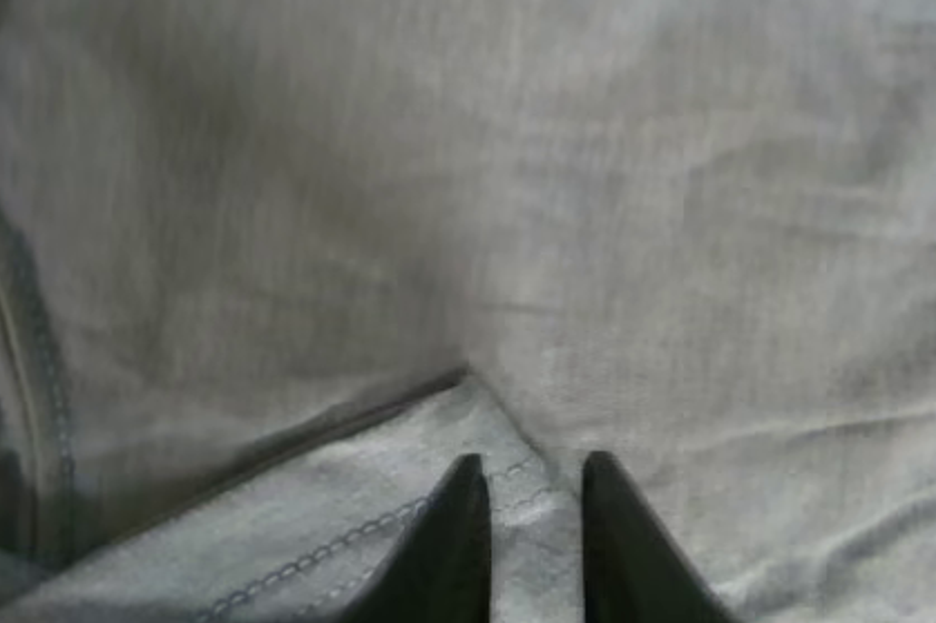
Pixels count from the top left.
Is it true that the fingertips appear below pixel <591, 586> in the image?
No.
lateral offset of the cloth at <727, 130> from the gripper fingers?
Right: 0.033 meters.
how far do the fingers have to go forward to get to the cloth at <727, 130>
0.051 meters.
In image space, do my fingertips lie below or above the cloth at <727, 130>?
Below.
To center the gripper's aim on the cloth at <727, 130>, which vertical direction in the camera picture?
Up.
